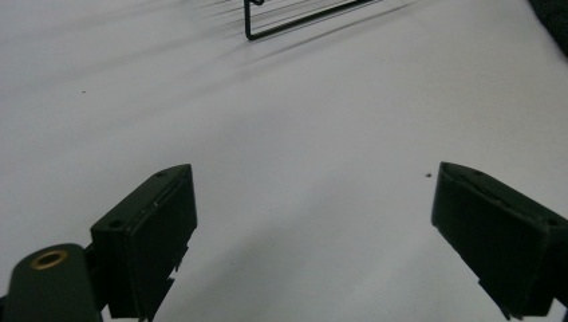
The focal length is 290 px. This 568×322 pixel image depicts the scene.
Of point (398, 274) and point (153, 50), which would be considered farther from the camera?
point (153, 50)

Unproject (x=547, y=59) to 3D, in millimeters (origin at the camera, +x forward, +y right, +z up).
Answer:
(264, 240, 93)

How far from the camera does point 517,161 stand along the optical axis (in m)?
0.186

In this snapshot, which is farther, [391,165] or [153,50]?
[153,50]

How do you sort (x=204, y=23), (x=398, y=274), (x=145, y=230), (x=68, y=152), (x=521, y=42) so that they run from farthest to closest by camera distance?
(x=521, y=42) > (x=204, y=23) > (x=68, y=152) > (x=398, y=274) > (x=145, y=230)

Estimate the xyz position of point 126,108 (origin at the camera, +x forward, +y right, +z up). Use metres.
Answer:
(0.185, -0.101, 0.034)

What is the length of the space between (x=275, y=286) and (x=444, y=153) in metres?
0.134

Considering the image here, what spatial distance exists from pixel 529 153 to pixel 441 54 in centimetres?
11.2

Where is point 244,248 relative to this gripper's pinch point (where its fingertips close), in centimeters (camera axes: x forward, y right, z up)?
(2.5, -2.9, -3.4)

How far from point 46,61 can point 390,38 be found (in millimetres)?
276

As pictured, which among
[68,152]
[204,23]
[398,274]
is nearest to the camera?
[398,274]

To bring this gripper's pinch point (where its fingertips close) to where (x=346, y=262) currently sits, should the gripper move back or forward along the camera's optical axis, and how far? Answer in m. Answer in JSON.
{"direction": "forward", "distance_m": 0.025}

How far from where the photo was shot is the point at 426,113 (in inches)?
8.15

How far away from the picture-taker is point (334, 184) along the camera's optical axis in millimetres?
164

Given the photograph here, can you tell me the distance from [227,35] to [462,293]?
0.239 m

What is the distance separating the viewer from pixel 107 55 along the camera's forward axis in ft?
0.706

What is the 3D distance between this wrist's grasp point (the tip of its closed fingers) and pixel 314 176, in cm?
5.4

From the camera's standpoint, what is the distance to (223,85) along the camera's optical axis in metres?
0.206

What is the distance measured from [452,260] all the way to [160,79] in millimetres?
210

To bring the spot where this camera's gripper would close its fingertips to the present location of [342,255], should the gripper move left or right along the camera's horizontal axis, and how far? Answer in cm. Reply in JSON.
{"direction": "right", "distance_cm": 1.8}

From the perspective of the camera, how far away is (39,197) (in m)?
0.144

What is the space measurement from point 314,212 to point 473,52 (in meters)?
0.227

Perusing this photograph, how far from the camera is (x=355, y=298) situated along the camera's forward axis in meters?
0.129

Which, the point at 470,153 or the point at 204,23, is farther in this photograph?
the point at 204,23

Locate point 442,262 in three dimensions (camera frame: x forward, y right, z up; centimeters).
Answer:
(14.2, 7.8, -5.0)

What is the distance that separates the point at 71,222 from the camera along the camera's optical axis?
13.8 cm

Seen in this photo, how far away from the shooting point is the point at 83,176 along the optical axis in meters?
0.154
